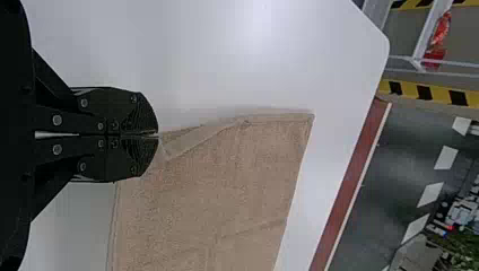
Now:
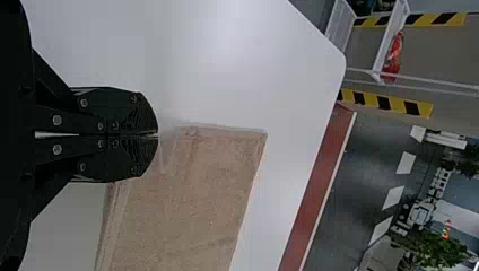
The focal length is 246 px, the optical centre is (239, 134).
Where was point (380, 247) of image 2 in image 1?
[414, 246]
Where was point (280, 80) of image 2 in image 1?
[317, 67]
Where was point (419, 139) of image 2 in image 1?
[463, 132]
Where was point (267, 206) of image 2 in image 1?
[299, 202]
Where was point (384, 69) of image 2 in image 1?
[426, 55]
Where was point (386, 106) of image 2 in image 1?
[427, 96]
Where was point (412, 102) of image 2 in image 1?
[458, 91]
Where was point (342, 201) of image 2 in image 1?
[374, 197]
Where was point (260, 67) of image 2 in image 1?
[295, 53]
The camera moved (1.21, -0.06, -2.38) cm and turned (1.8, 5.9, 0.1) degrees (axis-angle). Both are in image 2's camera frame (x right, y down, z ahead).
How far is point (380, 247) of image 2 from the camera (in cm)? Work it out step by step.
Match in image 1: (414, 246)
Lens distortion: small
Corrected for the turn = (414, 246) rotated by (-1.8, -5.9, -0.1) degrees = (381, 248)
Parallax in x = 381 - 380 = 1 px, too small to triangulate
Depth ≈ 651.8 cm
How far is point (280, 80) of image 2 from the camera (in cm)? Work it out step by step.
Match in image 1: (317, 67)
Lens distortion: small
Corrected for the turn = (317, 67) rotated by (-1.8, -5.9, -0.1) degrees = (289, 77)
Parallax in x = 289 - 280 = 9 px, too small to triangulate
Depth ≈ 44.6 cm
